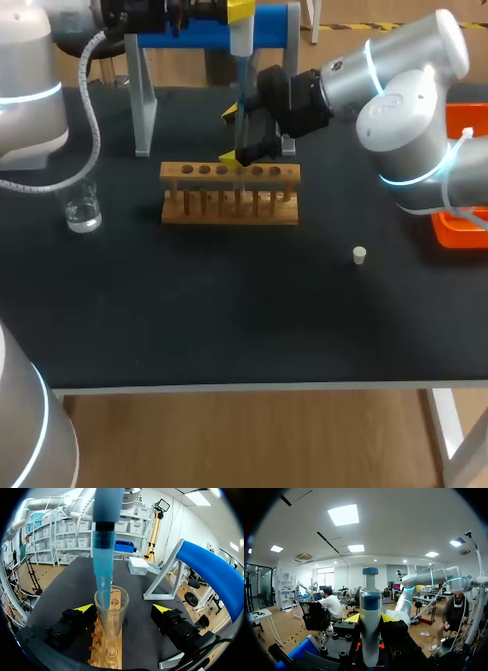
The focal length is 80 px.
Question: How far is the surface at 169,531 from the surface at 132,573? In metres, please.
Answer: ~2.35 meters

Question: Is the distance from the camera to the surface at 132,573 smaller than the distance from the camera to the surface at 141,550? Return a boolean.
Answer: true

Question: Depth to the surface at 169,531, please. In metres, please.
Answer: ~1.85 meters

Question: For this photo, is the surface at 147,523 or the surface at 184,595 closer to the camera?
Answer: the surface at 184,595

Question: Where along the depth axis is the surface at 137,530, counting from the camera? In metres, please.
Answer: ~1.43 meters

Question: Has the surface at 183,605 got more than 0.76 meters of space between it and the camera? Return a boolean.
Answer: false

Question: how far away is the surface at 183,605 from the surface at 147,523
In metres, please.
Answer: ~1.98 meters

